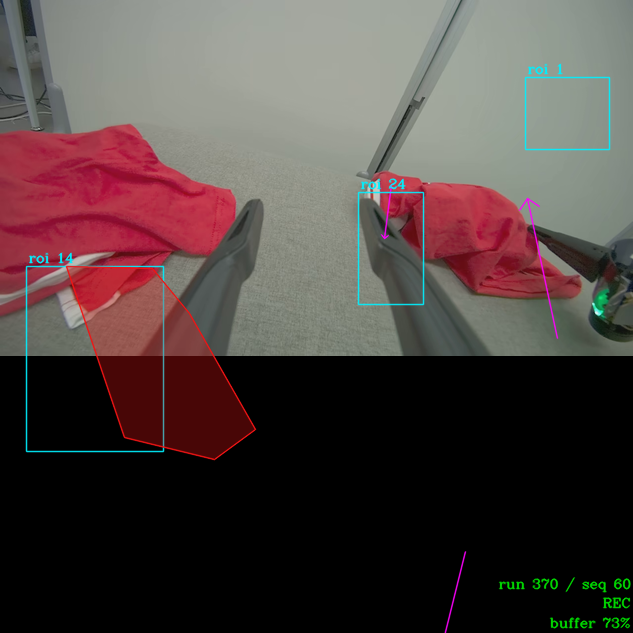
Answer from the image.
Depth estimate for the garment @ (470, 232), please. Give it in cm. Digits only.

24.7

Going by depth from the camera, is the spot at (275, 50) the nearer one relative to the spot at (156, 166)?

no

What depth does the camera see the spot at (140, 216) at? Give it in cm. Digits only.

17.4

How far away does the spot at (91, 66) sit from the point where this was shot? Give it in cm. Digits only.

61.7

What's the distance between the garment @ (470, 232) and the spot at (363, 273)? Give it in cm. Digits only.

11.8

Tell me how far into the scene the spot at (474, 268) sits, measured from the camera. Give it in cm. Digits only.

25.3

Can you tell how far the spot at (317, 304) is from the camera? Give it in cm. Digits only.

19.7

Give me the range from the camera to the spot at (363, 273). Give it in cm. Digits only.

23.6

